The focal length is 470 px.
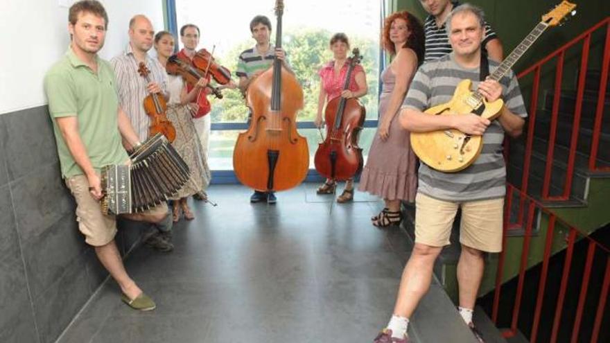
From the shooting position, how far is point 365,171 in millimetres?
3303

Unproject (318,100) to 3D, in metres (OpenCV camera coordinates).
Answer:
(0.12, -0.65, 4.27)

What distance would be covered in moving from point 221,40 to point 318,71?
97 cm

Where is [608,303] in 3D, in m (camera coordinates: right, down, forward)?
(2.26, 0.99, 3.47)

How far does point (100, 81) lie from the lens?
2.18 metres

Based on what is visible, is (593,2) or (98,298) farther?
(593,2)

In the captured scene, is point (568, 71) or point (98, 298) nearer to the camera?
point (98, 298)

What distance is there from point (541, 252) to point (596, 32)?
245 centimetres

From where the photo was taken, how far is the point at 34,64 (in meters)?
2.00

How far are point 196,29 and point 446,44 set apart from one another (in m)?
1.96

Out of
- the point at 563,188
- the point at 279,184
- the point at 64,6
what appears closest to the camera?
the point at 64,6

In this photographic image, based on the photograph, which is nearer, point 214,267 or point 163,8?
point 214,267

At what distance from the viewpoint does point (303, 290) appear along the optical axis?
2.60 meters

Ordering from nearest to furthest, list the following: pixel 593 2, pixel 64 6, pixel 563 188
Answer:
pixel 64 6 → pixel 563 188 → pixel 593 2

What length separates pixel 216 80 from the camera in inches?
133

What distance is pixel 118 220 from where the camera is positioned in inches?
113

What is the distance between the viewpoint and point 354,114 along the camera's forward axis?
3439 mm

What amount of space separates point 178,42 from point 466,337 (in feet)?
11.8

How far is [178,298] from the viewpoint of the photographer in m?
2.53

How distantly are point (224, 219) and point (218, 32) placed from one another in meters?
1.85

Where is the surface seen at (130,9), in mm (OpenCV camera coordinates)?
(-1222, -1137, 3264)

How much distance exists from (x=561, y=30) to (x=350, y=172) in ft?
7.48

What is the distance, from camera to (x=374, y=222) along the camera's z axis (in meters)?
3.52
